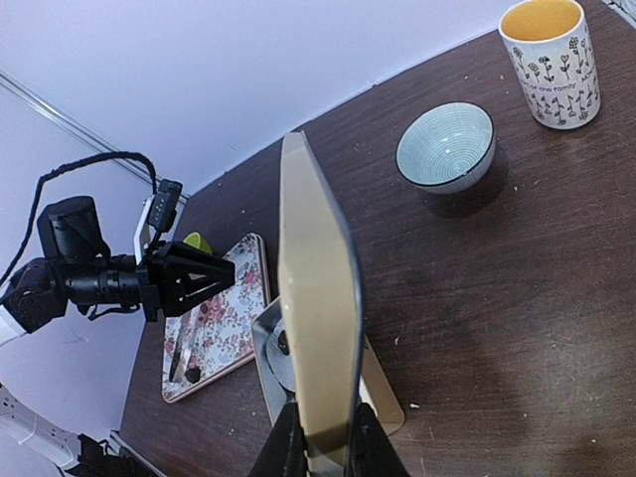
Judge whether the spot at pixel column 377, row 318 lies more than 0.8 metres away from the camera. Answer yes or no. No
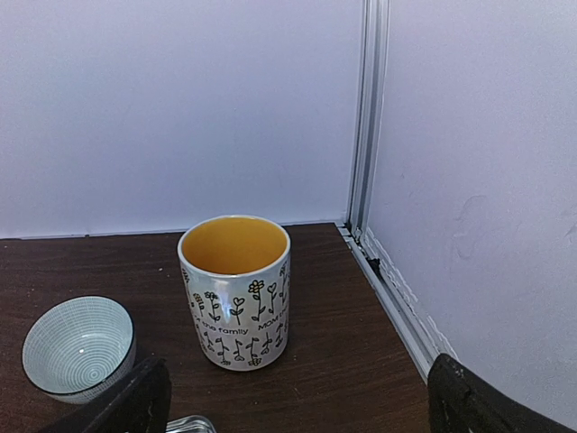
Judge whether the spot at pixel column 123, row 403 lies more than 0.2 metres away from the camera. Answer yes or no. No
